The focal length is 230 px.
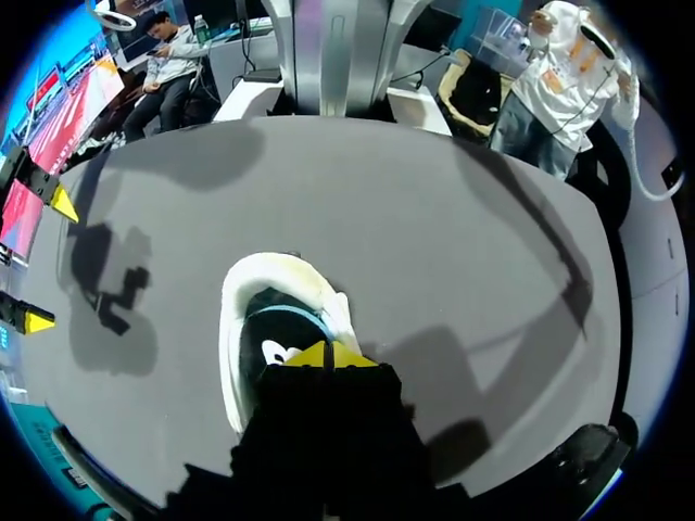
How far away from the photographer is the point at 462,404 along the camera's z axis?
0.176m

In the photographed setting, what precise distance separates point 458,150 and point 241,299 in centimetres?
36.0

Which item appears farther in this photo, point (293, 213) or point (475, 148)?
point (475, 148)

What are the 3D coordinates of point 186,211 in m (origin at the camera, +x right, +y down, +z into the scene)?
(-0.184, -0.058, 0.227)

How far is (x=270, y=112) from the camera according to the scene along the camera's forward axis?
1.988 ft

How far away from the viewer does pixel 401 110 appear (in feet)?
2.148

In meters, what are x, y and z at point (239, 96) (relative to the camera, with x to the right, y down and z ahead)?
(-0.379, -0.620, 0.646)

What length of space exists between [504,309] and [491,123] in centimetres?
141.9

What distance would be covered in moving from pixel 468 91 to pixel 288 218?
154.2cm

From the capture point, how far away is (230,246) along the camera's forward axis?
21.7cm

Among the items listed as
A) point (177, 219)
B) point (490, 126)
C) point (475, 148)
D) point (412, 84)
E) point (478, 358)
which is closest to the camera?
point (478, 358)

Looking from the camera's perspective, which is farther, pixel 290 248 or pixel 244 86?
pixel 244 86

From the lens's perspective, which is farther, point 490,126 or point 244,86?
point 490,126

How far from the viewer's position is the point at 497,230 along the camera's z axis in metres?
0.251

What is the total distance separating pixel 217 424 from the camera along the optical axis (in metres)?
0.153

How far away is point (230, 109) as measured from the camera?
61.2 centimetres

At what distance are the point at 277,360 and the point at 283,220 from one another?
0.149 m

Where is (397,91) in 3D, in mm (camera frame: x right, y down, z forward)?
(230, -663, 708)

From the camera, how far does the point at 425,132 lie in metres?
0.302

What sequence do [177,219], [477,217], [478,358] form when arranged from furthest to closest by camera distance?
[477,217] > [177,219] > [478,358]

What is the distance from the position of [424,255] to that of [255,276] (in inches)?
7.20

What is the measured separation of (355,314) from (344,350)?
0.104 metres

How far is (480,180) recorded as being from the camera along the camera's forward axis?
27.9cm
